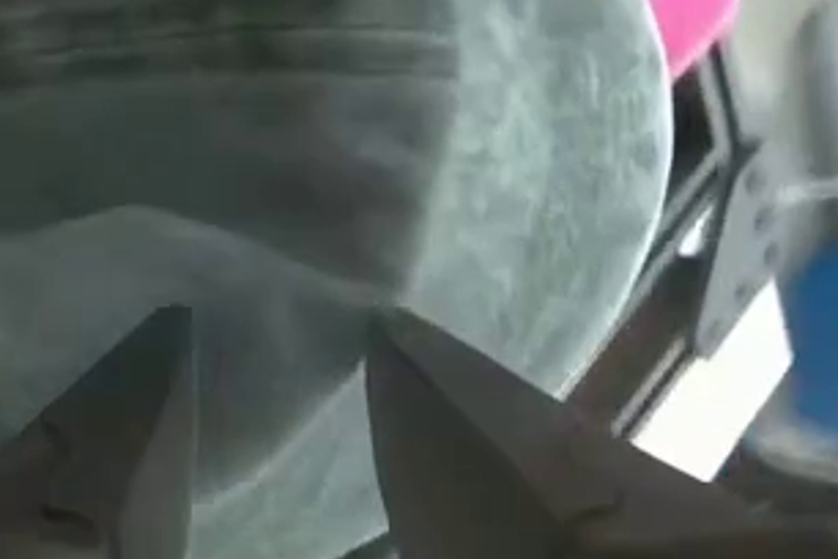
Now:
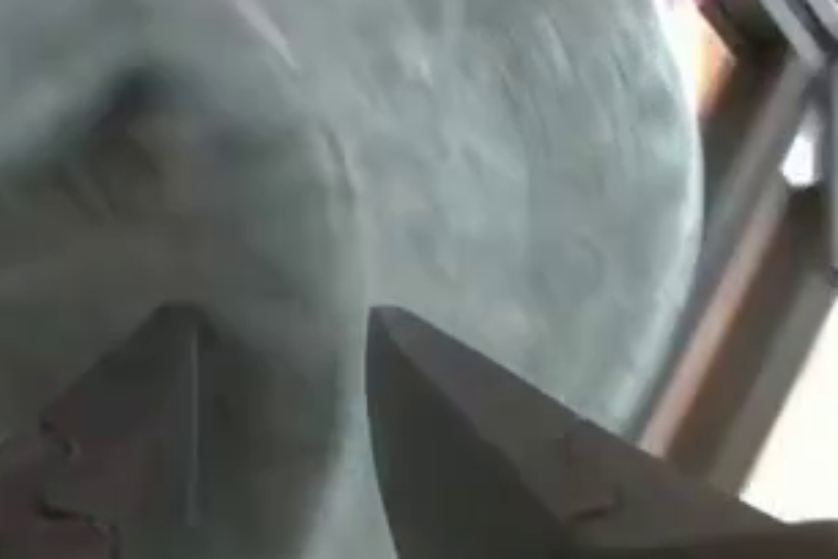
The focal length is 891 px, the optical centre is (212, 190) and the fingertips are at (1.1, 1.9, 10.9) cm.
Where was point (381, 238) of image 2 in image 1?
[452, 162]
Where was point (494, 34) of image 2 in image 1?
[555, 45]
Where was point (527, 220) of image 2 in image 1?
[539, 195]
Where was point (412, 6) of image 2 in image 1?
out of view
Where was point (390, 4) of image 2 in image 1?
out of view
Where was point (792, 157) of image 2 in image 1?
[689, 233]
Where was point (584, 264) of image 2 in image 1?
[565, 262]
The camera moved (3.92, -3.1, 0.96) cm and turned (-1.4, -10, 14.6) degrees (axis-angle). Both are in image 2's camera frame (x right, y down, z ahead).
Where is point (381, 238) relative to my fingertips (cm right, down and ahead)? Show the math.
Match in image 1: (452, 162)
Lens distortion: small
Without the rotation = (452, 162) rotated by (1.4, 10, -14.6) degrees = (609, 54)
Parallax in x = 609 - 381 = 228 px
Pixels from centre = 609 - 212 = 397 px
Depth = (focal length * move right - pixels from centre * move ahead) / parallax = (891 * 3.92 - 397 * 0.96) / 228 = (3492.72 - 381.12) / 228 = 3111.6 / 228 = 13.6 cm
Right of the camera = (x - centre x) * depth / focal length = (381 - 212) * 13.6 / 891 = 2.6 cm
Down from the camera = (y - centre y) * depth / focal length = (238 - 190) * 13.6 / 891 = 0.7 cm
Offset = (right, down, depth) - fingertips = (2.6, 0.7, 13.6) - (1.1, 1.9, 10.9) = (1.5, -1.2, 2.7) cm
Between the fingers? no
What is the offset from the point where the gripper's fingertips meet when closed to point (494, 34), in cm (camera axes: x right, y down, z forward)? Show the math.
Match in image 1: (555, 45)
Lens distortion: small
Without the rotation = (555, 45) rotated by (1.4, 10, -14.6) degrees = (692, -101)
Parallax in x = 692 - 494 = 198 px
Pixels from centre = 692 - 212 = 480 px
Depth = (focal length * move right - pixels from centre * move ahead) / parallax = (891 * 3.92 - 480 * 0.96) / 198 = (3492.72 - 460.8) / 198 = 3031.92 / 198 = 15.3 cm
Right of the camera = (x - centre x) * depth / focal length = (494 - 212) * 15.3 / 891 = 4.8 cm
Down from the camera = (y - centre y) * depth / focal length = (34 - 190) * 15.3 / 891 = -2.7 cm
Offset = (right, down, depth) - fingertips = (4.8, -2.7, 15.3) - (1.1, 1.9, 10.9) = (3.7, -4.6, 4.4) cm
Between the fingers? no
